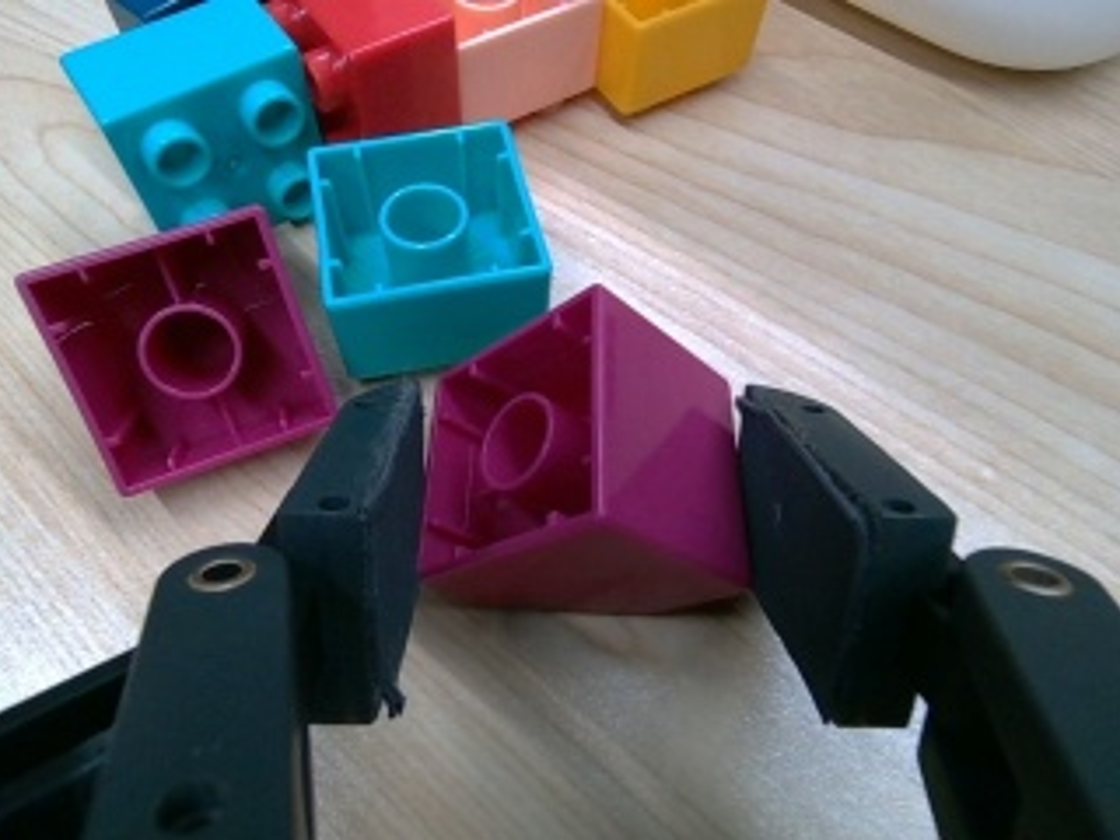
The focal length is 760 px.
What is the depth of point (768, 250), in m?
0.138
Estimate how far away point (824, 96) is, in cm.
15.9
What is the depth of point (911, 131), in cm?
15.4
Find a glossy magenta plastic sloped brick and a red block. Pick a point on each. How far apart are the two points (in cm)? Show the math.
Glossy magenta plastic sloped brick: pixel (596, 393), depth ≈ 7.6 cm
Red block: pixel (376, 43), depth ≈ 11.7 cm
Difference in the image plane ≈ 6.3 cm
Depth difference = 11.7 - 7.6 = 4.1 cm
Distance = √(difference in the image plane² + depth difference²) = √(6.3² + 4.1²) = 7.5 cm
